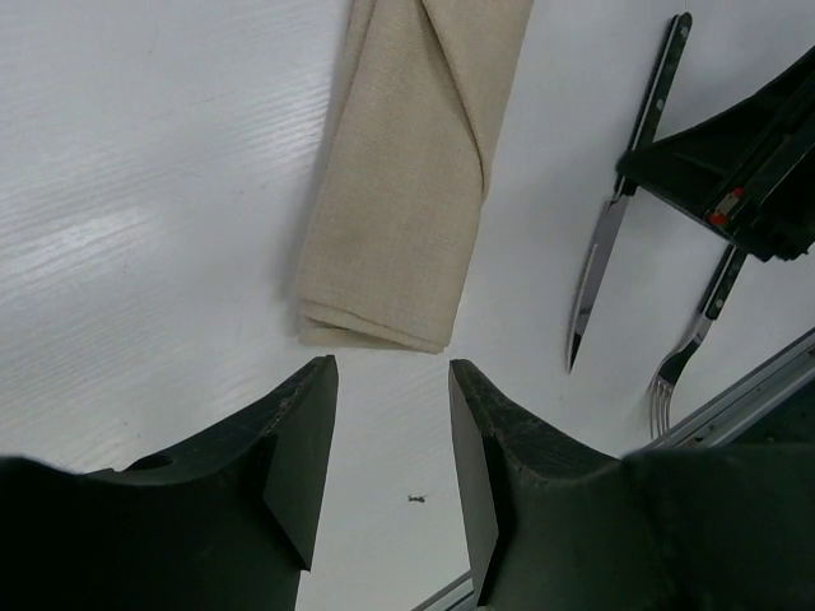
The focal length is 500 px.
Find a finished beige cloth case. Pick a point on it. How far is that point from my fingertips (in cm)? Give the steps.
Where the fingertips would meet: at (391, 367), depth ≈ 14.9 cm
Finished beige cloth case: at (428, 64), depth ≈ 23.8 cm
Ahead = object depth − fingertip depth = 23.8 − 14.9 = 8.9 cm
Right of the fingertips ≈ 1.4 cm
Down from the fingertips ≈ -13.6 cm
Straight-line distance = √(ahead² + right² + down²) = √(8.9² + 1.4² + (-13.6)²) = 16.3 cm
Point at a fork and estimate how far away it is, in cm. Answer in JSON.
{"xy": [722, 280], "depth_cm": 35.9}
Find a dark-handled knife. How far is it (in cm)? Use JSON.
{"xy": [609, 222], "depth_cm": 32.2}
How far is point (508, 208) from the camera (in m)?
0.291
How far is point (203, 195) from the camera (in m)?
0.228
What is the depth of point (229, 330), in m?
0.244
